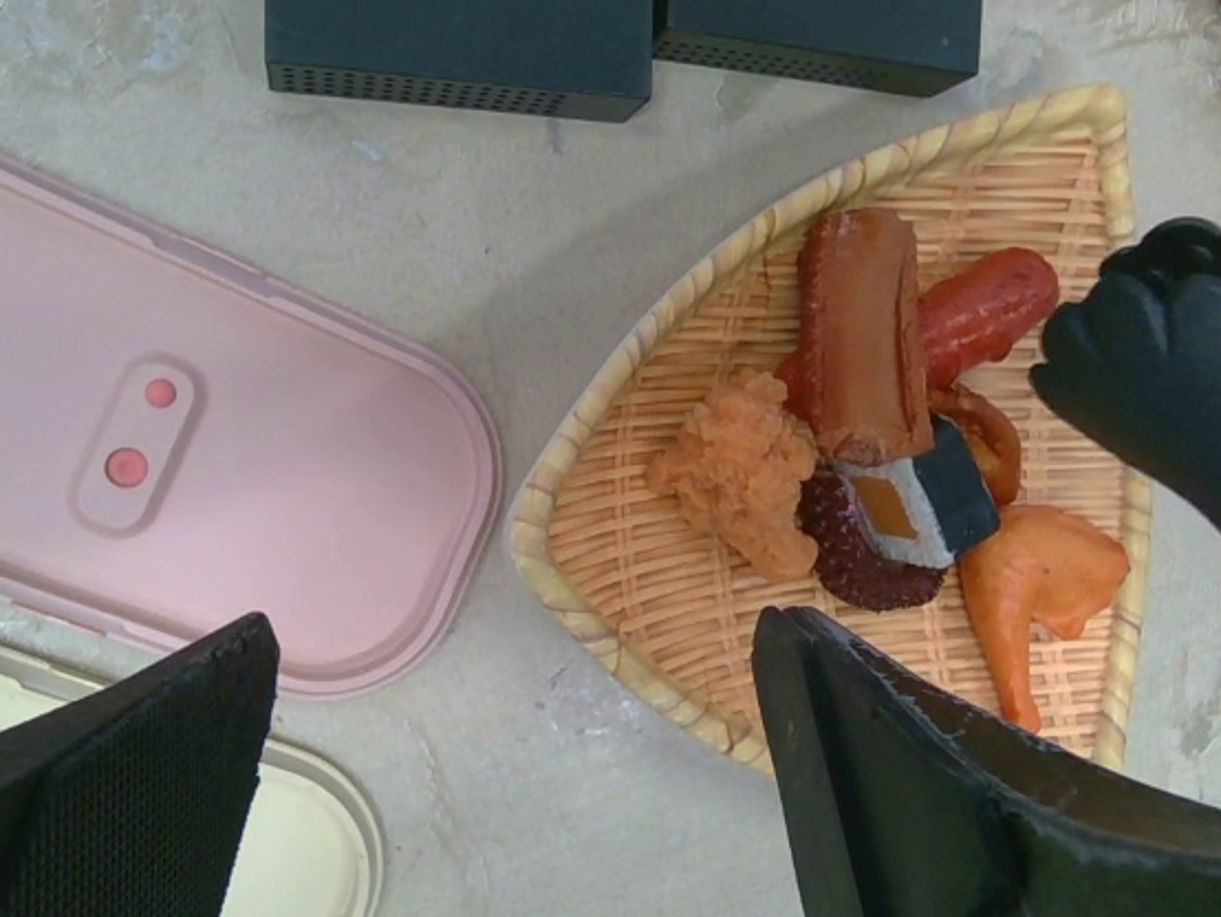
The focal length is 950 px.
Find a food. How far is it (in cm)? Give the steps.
Position in the image: (735, 468)
Opposite edges: (717, 534), (801, 425)
Apparent span = sqrt((801 - 717)**2 + (534 - 425)**2) = 138 px
Physical span ~ 3.7 cm
Distance = focal length * physical span / apparent span = 950 * 3.7 / 138 = 25.5 cm
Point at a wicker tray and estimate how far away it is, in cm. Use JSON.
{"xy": [999, 181], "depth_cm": 28.2}
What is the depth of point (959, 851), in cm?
7.9
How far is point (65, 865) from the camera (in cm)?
8.0
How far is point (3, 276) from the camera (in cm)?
23.5
